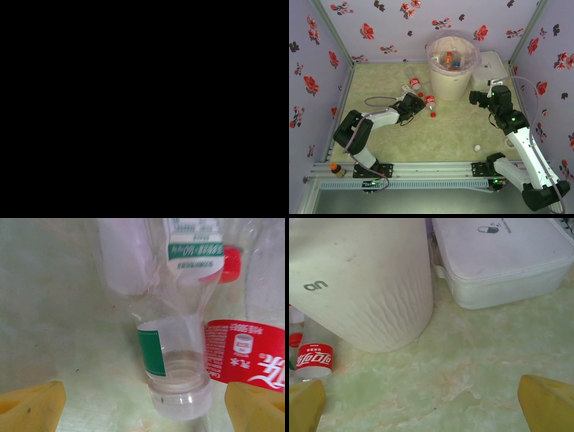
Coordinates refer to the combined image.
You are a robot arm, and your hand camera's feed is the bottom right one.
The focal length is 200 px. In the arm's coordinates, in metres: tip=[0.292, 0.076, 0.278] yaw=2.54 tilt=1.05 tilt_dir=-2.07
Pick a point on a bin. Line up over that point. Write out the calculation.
Bin: at (354, 274)
Spot straight below the gripper: (454, 428)
Gap right in the image: about -0.070 m
Gap up in the image: about 0.122 m
Image right, in the arm's axes = (cos(yaw), sin(yaw)) = (cos(2.54), sin(2.54)) = (-0.824, 0.566)
Image up, in the arm's axes = (-sin(yaw), cos(yaw)) = (-0.566, -0.824)
Move = gap right * image right + gap up * image up = -0.070 * (-0.824, 0.566) + 0.122 * (-0.566, -0.824) = (-0.011, -0.140) m
Target = tip + move = (0.292, 0.076) + (-0.011, -0.140) = (0.281, -0.064) m
Length of the move = sqrt((-0.011)^2 + (-0.140)^2) = 0.140 m
Lined up before the move (within 0.02 m)? 0.140 >= 0.02, so no
